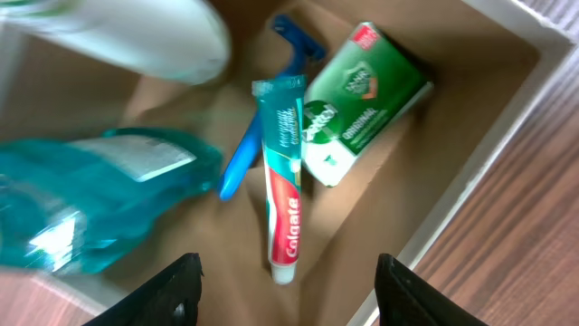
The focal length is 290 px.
### Under the rule 'ignore the teal toothpaste tube unless it is the nearer of it and the bottle at x=89, y=189 to the lens', is the teal toothpaste tube ignored?
Yes.

### If this image loads line by line from the top down, which of the bottle at x=89, y=189 or the teal toothpaste tube appears on screen first?
The teal toothpaste tube.

### Held up as a printed transparency and seen from its reverse side, which side of the teal toothpaste tube would the bottle at x=89, y=189 be on, left or right?
Right.

### Were the bottle at x=89, y=189 swapped with the teal toothpaste tube, would the bottle at x=89, y=189 move toward the right side of the frame?
Yes.

### If the photo is trimmed a little at a time from the bottom, which of the teal toothpaste tube or the bottle at x=89, y=189 gets cut off first?
The bottle.

